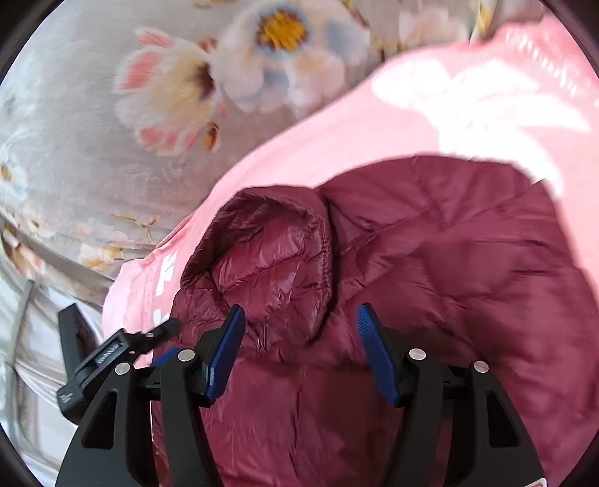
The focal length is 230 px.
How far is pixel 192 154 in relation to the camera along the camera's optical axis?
32.9 cm

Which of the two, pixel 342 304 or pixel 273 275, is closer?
pixel 342 304

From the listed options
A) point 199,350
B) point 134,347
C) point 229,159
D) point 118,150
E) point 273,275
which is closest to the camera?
point 199,350

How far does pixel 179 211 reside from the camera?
446 mm

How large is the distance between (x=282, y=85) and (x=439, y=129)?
22.1 centimetres

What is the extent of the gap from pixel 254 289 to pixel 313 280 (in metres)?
0.101

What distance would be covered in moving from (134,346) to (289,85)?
0.368 m

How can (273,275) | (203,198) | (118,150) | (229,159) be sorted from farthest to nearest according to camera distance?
(203,198)
(229,159)
(118,150)
(273,275)

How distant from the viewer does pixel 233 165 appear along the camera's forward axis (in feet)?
1.257

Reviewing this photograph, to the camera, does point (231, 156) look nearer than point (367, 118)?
No

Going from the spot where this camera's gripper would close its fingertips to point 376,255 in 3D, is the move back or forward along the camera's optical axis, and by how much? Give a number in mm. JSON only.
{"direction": "forward", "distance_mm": 27}

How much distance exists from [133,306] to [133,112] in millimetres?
465

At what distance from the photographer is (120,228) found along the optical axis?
0.434 meters

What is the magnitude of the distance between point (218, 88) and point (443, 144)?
28.4 cm

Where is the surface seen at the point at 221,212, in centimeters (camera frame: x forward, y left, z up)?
(25.0, 8.9, 4.5)

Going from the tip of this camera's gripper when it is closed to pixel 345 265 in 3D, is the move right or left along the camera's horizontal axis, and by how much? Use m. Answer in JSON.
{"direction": "right", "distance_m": 0.033}

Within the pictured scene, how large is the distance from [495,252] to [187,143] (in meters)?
0.393

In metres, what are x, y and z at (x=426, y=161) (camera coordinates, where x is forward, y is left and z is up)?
(0.156, -0.100, 0.072)

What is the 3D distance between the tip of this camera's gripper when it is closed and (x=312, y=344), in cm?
5.0

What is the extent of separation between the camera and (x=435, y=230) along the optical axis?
0.432 ft

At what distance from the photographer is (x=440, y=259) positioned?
11.6 cm

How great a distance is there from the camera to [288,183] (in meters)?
0.276

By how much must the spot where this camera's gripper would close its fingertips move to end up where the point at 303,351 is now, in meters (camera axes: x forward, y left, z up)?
(0.040, -0.001, -0.041)

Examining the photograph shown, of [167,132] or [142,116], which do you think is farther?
[167,132]

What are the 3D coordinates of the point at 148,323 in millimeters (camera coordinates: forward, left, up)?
(442, 356, -167)

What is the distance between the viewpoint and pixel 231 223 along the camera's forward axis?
0.262m

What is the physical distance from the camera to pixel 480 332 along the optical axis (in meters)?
0.084
